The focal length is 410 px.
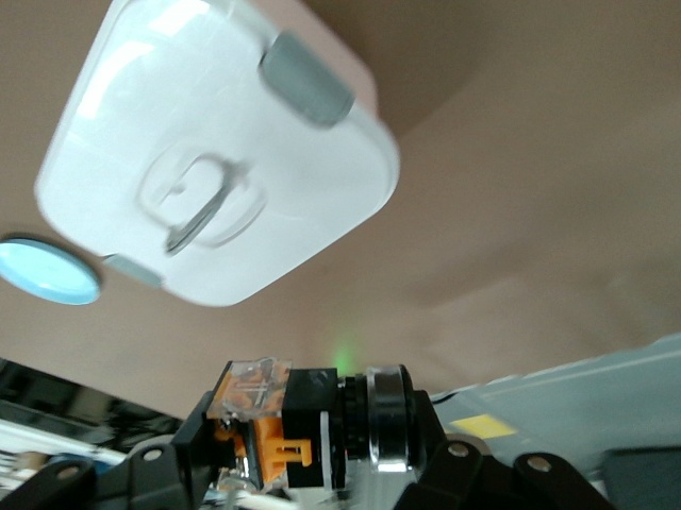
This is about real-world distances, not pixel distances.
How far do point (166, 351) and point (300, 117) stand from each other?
2.941ft

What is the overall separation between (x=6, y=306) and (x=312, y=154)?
3.236ft

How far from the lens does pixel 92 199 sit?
38.6 cm

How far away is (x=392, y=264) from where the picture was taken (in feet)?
2.13

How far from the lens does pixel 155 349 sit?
1.02 meters

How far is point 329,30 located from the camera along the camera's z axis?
1.269ft

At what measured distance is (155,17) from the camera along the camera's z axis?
25.4 cm

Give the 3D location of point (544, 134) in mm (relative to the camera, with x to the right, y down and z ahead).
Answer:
(221, -134, 448)

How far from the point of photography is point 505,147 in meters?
0.47

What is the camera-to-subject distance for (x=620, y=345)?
0.75m

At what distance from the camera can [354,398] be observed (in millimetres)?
131

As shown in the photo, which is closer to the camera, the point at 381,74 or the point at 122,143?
the point at 122,143

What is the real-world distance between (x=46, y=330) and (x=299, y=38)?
42.44 inches

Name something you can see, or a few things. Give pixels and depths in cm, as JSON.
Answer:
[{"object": "switch", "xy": [261, 425], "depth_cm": 12.4}]

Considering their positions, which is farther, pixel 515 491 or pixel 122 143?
pixel 122 143

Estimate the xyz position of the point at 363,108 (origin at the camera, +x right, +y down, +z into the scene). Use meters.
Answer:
(0.015, -0.106, 0.294)

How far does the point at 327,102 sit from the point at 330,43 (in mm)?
125

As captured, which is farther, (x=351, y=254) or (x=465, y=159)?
(x=351, y=254)
